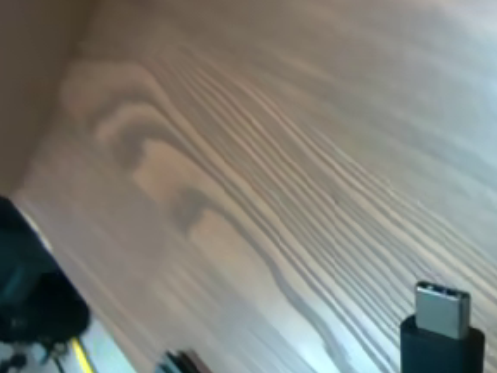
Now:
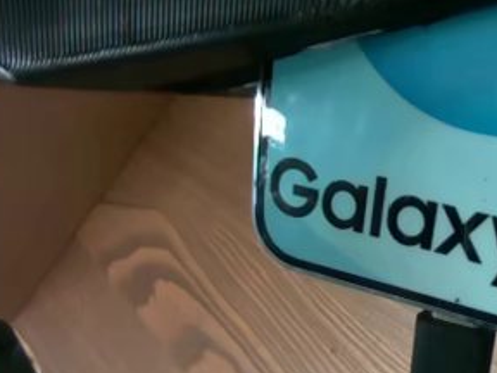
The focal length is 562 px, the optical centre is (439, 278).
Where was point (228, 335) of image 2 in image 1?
[225, 193]
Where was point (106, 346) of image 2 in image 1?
[106, 214]
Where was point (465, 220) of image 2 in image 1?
moved
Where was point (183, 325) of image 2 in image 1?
[179, 186]
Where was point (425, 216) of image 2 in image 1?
moved
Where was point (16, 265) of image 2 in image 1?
[0, 135]
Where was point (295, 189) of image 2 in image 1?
moved
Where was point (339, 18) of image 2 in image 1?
moved
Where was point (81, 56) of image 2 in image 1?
moved
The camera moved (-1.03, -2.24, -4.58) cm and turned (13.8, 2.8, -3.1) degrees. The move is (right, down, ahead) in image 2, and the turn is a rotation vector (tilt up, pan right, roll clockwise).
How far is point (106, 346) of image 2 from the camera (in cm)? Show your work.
Match in image 1: (106, 214)
Lens distortion: small
With the camera's turn undone = (106, 214) rotated by (-13.8, -2.8, 3.1) degrees = (69, 331)
Shift in x = 69 - 106 = -37 px
Pixels from centre = 69 - 439 = -370 px
Depth = (focal length · move right - pixels from centre · move ahead) / shift = (562 · (-1.03) - (-370) · (-4.58)) / (-37) = (-578.86 - 1694.6) / (-37) = -2273.46 / (-37) = 61.4 cm
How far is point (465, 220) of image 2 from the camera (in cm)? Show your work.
Match in image 1: it moved, so can't triangulate
Depth ≈ 7.7 cm
